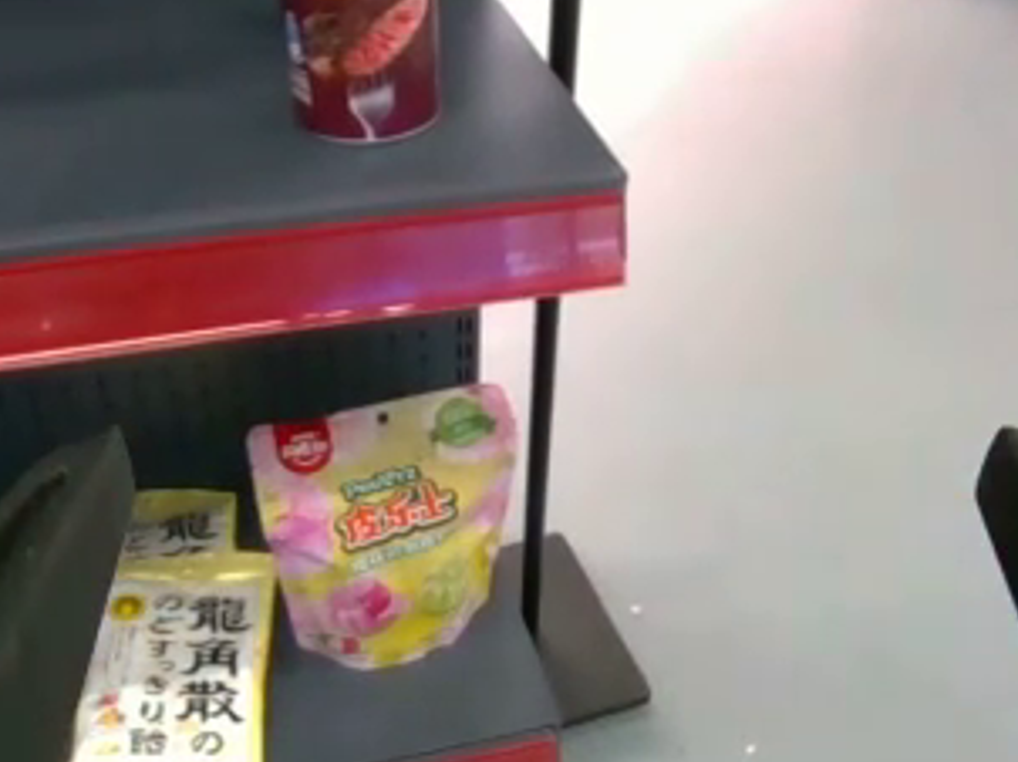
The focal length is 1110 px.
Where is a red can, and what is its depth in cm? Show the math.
Position in the image: (382, 89)
Edge pixels: (288, 21), (436, 21)
Span in pixels = 436 − 288 = 148 px
True span ≈ 6.3 cm
Depth = focal length × true span ÷ span in pixels = 1110 × 6.3 ÷ 148 = 47.2 cm
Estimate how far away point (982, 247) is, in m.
2.322
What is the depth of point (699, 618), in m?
1.608
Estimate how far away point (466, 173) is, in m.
0.479
